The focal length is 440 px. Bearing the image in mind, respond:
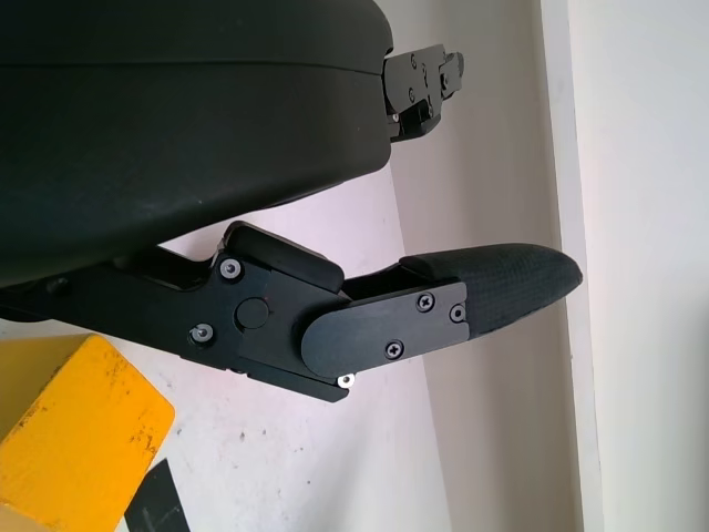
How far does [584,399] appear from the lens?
1.654 ft

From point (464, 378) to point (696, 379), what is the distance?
265mm

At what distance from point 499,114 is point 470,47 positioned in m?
0.07

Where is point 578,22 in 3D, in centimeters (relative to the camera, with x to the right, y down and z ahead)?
(19.9, -21.1, 38.0)

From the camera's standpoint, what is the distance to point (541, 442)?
585 millimetres

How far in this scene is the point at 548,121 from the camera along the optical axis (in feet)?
1.33

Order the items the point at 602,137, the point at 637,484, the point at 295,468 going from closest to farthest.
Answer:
the point at 295,468 → the point at 602,137 → the point at 637,484

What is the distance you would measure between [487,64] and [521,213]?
5.98 inches

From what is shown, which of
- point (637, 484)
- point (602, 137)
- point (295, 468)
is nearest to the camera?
point (295, 468)

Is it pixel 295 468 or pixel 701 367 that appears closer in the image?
pixel 295 468

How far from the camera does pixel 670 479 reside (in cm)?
57.0

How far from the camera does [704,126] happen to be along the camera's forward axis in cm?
40.4

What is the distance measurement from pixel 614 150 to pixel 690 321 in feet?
0.72

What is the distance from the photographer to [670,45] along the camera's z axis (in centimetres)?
38.5

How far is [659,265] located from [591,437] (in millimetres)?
223

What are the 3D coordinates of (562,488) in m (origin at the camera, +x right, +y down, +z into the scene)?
(0.293, 0.318, 0.605)

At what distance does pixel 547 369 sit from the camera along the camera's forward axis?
1.732 feet

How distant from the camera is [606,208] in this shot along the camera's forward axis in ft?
1.46

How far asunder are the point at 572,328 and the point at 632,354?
0.339ft

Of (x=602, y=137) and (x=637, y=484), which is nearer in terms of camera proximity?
(x=602, y=137)

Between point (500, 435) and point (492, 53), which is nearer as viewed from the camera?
point (492, 53)

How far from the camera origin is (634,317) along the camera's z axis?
1.604 feet

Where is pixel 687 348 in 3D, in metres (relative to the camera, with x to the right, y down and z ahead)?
(0.381, 0.099, 0.491)
